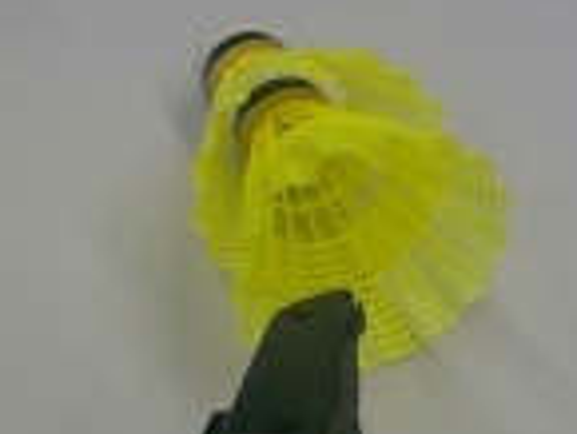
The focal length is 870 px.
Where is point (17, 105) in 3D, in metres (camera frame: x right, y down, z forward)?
(-0.072, -0.030, 0.255)

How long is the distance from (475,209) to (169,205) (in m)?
0.083

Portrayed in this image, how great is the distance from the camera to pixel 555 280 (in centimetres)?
23.3

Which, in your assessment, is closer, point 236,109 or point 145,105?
point 236,109

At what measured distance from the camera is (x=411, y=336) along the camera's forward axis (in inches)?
8.21

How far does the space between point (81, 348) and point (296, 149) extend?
67 mm

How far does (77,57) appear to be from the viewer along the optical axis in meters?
0.272

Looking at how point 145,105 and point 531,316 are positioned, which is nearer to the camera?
point 531,316

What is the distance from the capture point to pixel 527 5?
0.330 metres

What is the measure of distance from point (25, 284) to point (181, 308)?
36 mm

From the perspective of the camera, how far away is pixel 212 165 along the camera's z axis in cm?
19.9

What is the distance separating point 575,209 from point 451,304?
7.1cm

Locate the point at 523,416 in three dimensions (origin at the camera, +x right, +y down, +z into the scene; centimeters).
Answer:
(5.7, 4.8, 20.2)

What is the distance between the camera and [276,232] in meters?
0.217

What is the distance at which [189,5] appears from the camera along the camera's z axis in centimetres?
29.8

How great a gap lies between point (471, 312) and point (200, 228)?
7.4cm

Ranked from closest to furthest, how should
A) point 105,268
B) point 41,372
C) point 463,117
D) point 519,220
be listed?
point 41,372, point 105,268, point 519,220, point 463,117

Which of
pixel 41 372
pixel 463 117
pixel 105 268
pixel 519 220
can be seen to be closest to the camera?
pixel 41 372

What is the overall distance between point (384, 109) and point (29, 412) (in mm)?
102

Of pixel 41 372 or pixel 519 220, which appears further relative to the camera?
pixel 519 220

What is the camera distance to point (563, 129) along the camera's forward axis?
0.280 m

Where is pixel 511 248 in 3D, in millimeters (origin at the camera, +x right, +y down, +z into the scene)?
(63, 9, 240)

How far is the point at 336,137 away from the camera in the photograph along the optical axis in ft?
0.618
